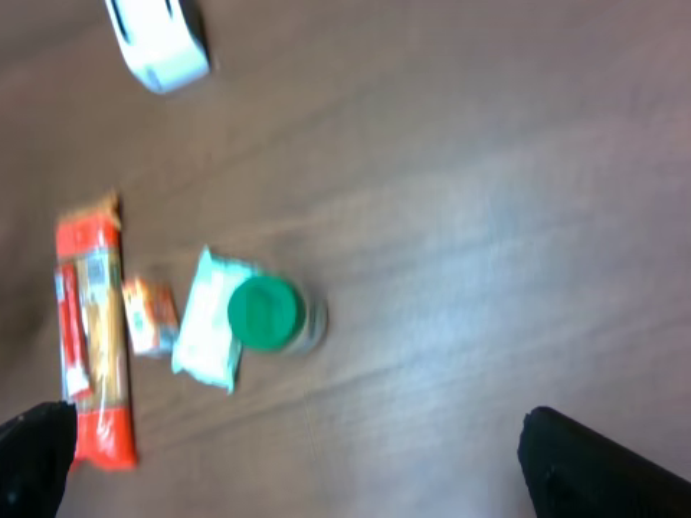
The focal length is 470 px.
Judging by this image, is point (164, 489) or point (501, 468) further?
point (164, 489)

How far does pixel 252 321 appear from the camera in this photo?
39.2 centimetres

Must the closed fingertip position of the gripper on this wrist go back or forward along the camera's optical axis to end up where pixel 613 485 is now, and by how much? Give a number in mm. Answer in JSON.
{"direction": "back", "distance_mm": 22}

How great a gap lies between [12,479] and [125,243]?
1.732 ft

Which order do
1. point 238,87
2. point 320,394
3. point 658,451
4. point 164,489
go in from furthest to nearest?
point 238,87 > point 164,489 > point 320,394 > point 658,451

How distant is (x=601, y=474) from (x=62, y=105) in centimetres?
75.5

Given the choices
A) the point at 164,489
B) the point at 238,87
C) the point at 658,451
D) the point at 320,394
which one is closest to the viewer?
the point at 658,451

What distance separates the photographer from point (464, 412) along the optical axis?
0.41 meters

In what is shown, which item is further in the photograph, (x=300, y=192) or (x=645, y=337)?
(x=300, y=192)

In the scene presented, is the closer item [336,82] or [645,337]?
[645,337]

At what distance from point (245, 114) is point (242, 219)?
0.416 ft

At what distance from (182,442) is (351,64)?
0.44 m

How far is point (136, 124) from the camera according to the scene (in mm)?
581

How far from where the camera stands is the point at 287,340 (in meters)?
0.38

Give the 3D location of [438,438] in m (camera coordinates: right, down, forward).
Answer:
(0.079, 0.155, 0.413)

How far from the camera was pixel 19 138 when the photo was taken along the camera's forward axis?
25.43 inches

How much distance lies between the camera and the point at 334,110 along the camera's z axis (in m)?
0.50

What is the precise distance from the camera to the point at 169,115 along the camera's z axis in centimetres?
56.7

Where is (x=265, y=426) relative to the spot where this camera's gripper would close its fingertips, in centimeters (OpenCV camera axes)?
(-7.1, 13.3, 36.5)

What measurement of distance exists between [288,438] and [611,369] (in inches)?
11.21

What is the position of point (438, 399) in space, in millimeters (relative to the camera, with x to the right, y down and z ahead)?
(80, 123, 419)

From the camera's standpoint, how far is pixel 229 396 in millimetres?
475

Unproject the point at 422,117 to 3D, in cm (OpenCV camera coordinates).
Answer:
(7.5, -14.0, 47.0)

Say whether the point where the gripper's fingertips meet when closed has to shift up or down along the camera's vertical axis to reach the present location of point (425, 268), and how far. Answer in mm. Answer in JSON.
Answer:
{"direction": "up", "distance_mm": 26}

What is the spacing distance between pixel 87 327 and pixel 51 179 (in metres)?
0.25

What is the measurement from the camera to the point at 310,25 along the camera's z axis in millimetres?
529

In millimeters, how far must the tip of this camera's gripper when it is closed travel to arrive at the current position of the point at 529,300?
359
